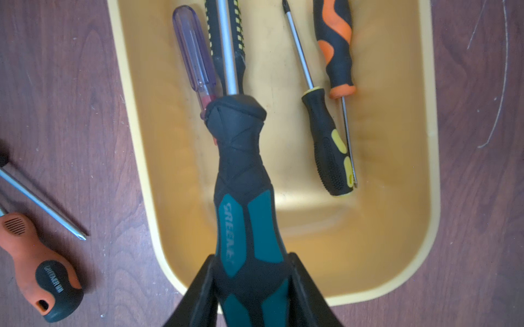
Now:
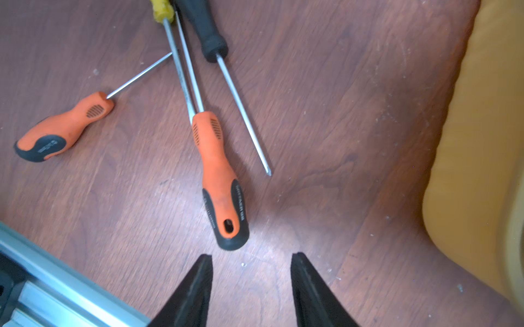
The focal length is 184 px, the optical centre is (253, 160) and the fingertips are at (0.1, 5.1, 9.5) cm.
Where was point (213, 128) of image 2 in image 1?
[9, 229]
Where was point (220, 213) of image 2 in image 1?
[29, 299]
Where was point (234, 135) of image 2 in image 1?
[47, 218]
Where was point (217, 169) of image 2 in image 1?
[21, 262]
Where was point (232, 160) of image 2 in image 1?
[50, 240]
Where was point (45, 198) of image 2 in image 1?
out of view
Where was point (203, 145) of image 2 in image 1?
[6, 245]
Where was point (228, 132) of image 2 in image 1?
[40, 217]
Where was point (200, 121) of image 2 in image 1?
out of view
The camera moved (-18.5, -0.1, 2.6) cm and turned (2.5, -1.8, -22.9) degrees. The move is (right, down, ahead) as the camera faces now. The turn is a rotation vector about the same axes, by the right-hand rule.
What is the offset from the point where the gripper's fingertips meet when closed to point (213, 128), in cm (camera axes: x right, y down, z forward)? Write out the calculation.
Match in image 1: (9, 229)
Lens distortion: small
With the camera's turn undone = (9, 229) rotated by (-2.5, 1.8, 22.9) degrees = (14, 139)
Shift in x = 14 - 213 = -199 px
Pixels from centre = 14 - 253 = -239 px
Depth = (focal length * move right - pixels from centre * move ahead) / shift = (184 * (-18.5) - (-239) * 2.6) / (-199) = (-3404 - (-621.4)) / (-199) = -2782.6 / (-199) = 14.0 cm
Right of the camera = (x - centre x) * depth / focal length = (213 - 253) * 14.0 / 184 = -3.0 cm
Down from the camera = (y - centre y) * depth / focal length = (128 - 160) * 14.0 / 184 = -2.4 cm
From the fingertips = (right, down, depth) - fingertips = (-3.0, -2.4, 14.0) - (0.1, 5.1, 9.5) = (-3.1, -7.5, 4.5) cm
Between the fingers? no
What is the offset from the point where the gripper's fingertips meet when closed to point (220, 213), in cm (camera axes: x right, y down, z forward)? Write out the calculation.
Match in image 1: (29, 299)
Lens distortion: small
With the camera's turn undone = (29, 299) rotated by (-2.5, 1.8, 22.9) degrees = (1, 209)
Shift in x = 1 - 220 = -219 px
Pixels from centre = 1 - 253 = -252 px
Depth = (focal length * move right - pixels from centre * move ahead) / shift = (184 * (-18.5) - (-252) * 2.6) / (-219) = (-3404 - (-655.2)) / (-219) = -2748.8 / (-219) = 12.6 cm
Right of the camera ≈ -2.3 cm
Down from the camera ≈ 3.4 cm
From the fingertips = (right, down, depth) - fingertips = (-2.3, 3.4, 12.6) - (0.1, 5.1, 9.5) = (-2.4, -1.7, 3.1) cm
Between the fingers? no
